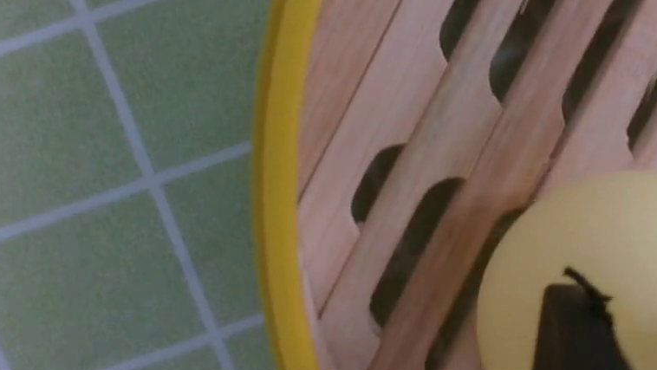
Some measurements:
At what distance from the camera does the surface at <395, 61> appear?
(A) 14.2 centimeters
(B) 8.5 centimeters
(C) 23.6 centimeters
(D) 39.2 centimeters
(A)
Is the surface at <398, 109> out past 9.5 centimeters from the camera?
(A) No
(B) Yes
(B)
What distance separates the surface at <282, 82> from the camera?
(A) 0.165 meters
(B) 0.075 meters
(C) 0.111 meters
(C)
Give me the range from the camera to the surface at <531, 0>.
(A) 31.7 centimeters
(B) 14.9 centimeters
(B)
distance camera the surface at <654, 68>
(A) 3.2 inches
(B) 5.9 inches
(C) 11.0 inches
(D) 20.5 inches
(B)
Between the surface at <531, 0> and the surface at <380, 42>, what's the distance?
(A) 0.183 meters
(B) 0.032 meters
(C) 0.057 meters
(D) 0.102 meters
(B)
